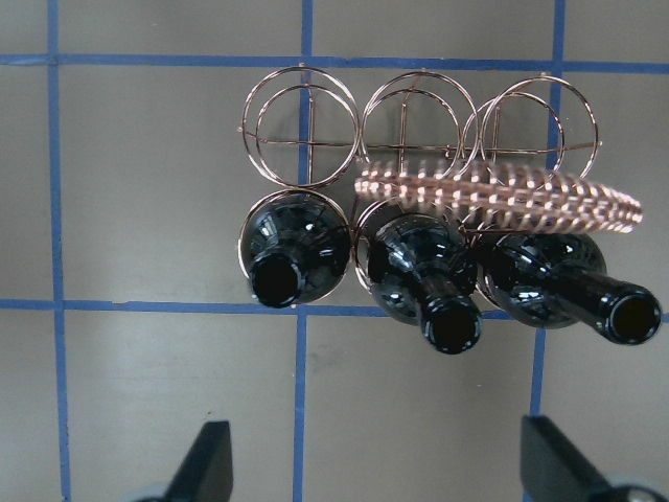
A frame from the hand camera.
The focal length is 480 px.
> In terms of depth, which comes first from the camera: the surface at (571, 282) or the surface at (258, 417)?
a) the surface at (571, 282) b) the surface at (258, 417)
a) the surface at (571, 282)
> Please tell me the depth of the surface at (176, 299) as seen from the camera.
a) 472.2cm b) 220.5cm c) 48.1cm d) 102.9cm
c) 48.1cm
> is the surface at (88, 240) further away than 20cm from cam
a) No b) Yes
b) Yes
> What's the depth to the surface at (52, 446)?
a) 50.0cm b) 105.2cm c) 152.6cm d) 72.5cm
a) 50.0cm
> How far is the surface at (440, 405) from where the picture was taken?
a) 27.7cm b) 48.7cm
b) 48.7cm
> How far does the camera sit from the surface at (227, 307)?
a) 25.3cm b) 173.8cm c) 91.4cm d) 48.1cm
d) 48.1cm
